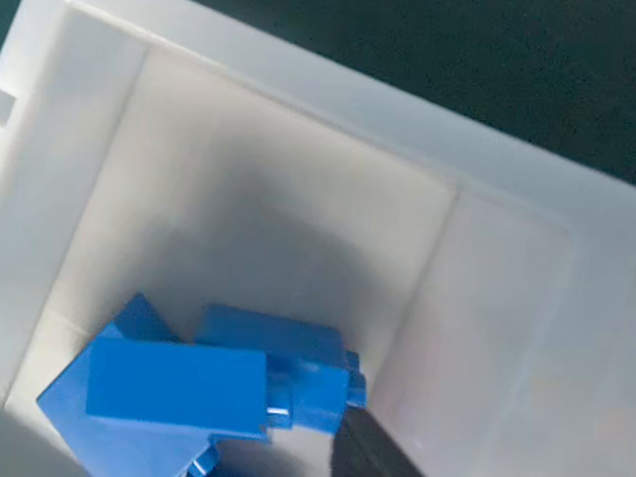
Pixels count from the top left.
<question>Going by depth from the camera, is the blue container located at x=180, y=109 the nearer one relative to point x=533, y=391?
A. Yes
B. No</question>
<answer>B</answer>
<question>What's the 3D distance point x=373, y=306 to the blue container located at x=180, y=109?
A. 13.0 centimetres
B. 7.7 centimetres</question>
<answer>B</answer>
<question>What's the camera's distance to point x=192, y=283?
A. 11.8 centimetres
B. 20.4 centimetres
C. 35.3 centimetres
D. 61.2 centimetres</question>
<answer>B</answer>
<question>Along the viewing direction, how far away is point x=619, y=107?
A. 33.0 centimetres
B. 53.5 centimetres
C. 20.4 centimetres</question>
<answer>C</answer>
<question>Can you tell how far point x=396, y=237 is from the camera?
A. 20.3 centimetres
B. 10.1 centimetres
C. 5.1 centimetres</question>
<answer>A</answer>
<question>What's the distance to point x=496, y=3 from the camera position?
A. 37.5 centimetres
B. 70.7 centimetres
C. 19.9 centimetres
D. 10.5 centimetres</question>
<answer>C</answer>
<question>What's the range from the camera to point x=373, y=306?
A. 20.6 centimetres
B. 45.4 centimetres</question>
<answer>A</answer>
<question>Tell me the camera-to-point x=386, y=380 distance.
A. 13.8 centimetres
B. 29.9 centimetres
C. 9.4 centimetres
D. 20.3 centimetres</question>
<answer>D</answer>
